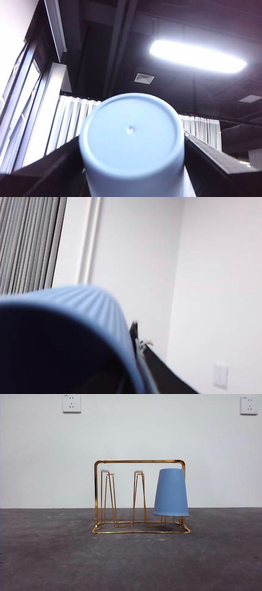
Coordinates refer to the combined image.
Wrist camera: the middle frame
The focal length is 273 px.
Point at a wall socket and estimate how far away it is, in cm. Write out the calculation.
Location: (220, 375)
Edges: (219, 387), (221, 365)
Size in the image = √((221 − 219)² + (387 − 365)²) = 22 px
Actual size ≈ 10.0 cm
Distance = focal length × actual size / size in the image = 273 × 10.0 / 22 = 124.1 cm
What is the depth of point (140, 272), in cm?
165.7
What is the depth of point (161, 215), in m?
1.725
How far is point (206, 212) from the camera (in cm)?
154.0
